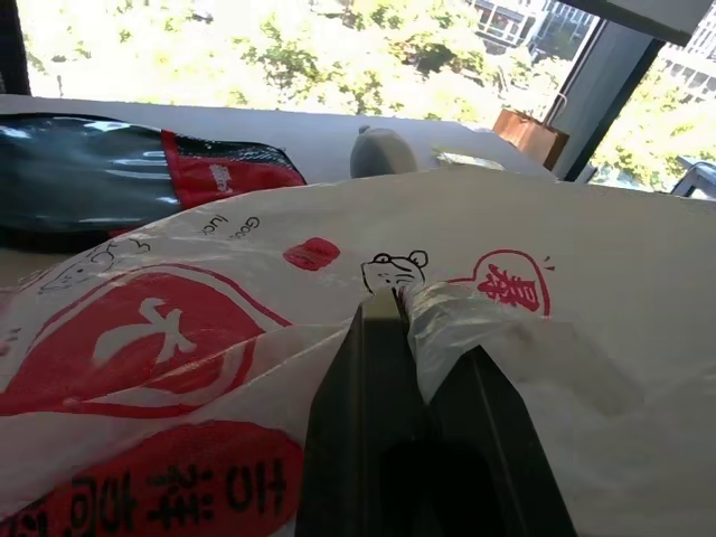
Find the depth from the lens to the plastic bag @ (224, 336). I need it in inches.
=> 4.4 inches.
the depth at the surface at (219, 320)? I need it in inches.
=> 4.6 inches.
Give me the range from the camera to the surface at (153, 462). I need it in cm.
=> 8.0 centimeters.
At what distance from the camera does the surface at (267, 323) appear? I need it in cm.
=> 11.7 centimeters.
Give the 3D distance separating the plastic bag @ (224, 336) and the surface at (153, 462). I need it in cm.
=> 3.7 centimeters.
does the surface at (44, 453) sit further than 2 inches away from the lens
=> Yes.
